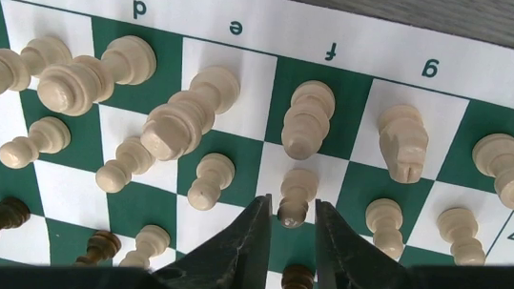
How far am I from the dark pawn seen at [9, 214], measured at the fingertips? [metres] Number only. 0.149
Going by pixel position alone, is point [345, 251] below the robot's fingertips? yes
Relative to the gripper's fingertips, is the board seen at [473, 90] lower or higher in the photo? higher
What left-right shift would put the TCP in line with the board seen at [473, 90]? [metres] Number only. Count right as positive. 0.067
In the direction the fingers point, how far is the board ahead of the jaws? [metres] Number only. 0.027
